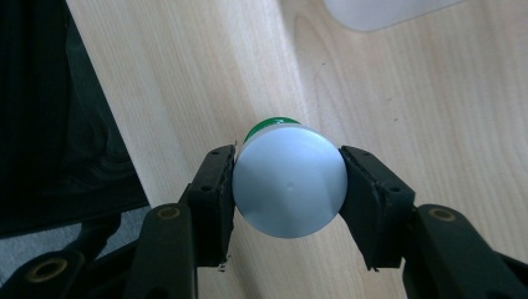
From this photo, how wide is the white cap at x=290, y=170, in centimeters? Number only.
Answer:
3.8
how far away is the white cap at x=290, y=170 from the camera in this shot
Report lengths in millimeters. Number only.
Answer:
88
